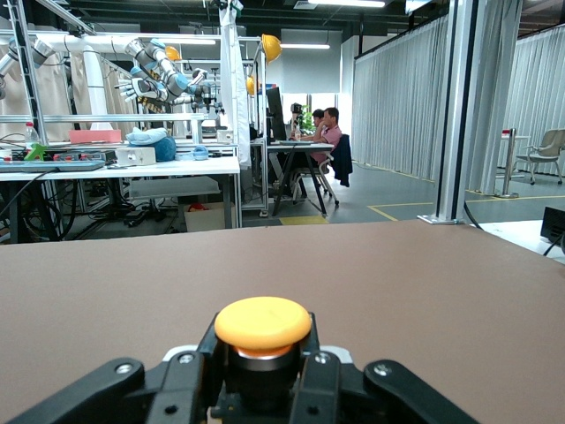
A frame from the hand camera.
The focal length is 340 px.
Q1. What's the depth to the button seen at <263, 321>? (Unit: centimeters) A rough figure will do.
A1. Approx. 13cm.

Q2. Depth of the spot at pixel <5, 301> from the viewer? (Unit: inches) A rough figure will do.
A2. Approx. 14in.

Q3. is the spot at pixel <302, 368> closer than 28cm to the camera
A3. Yes.

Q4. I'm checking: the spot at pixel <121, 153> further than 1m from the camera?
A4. Yes.

